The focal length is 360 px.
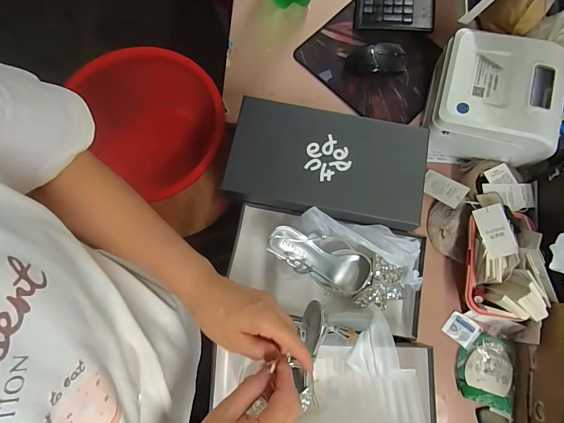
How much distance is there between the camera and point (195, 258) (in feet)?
1.252

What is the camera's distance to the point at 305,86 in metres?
0.682

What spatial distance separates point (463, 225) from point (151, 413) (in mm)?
502

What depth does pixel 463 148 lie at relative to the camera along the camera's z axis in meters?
0.588

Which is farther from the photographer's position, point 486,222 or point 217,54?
point 217,54

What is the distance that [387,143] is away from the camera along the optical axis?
54.2 centimetres

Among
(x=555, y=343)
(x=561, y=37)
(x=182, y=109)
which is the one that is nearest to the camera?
(x=555, y=343)

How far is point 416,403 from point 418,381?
1.13 inches

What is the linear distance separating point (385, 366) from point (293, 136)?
1.147ft

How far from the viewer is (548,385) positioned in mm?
466

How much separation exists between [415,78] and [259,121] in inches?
13.06

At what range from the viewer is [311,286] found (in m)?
0.575

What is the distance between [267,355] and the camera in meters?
0.376

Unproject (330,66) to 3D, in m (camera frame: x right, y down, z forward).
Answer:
(0.093, -0.279, 0.681)

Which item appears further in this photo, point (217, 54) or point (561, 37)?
point (217, 54)

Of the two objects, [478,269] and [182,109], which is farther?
[182,109]

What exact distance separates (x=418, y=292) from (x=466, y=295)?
0.071 meters

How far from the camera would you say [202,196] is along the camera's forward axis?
2.333ft

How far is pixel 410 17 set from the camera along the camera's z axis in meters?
0.671

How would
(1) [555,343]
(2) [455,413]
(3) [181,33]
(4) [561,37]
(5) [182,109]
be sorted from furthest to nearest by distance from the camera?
1. (3) [181,33]
2. (5) [182,109]
3. (4) [561,37]
4. (2) [455,413]
5. (1) [555,343]

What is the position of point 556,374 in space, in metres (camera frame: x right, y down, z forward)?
(0.367, 0.217, 0.453)

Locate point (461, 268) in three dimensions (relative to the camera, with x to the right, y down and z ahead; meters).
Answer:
(0.300, 0.095, 0.579)

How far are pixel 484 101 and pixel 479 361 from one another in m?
0.397
